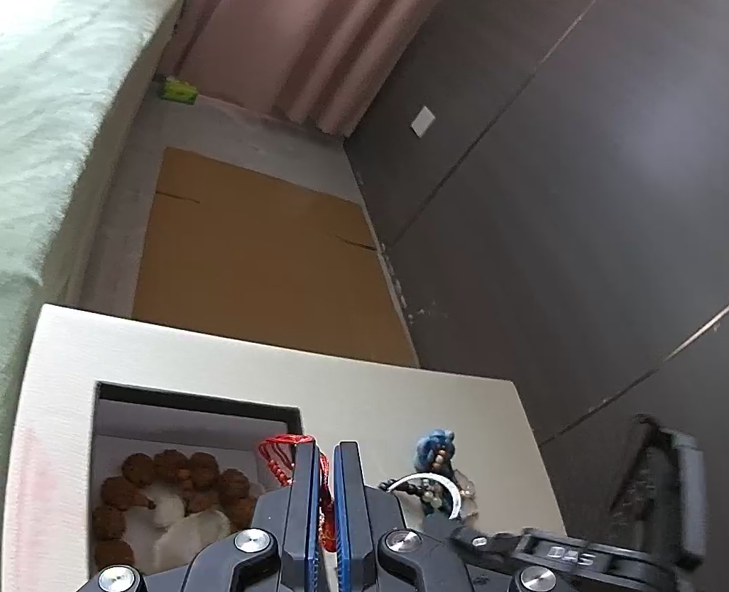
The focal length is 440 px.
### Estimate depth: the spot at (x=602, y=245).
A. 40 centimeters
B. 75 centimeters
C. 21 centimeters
B

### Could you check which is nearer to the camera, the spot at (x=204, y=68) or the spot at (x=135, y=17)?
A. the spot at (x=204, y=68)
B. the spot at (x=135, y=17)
B

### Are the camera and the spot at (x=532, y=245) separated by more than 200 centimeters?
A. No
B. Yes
A

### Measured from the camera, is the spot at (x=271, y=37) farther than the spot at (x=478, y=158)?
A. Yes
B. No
A

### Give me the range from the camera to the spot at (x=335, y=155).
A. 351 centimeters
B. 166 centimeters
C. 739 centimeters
B

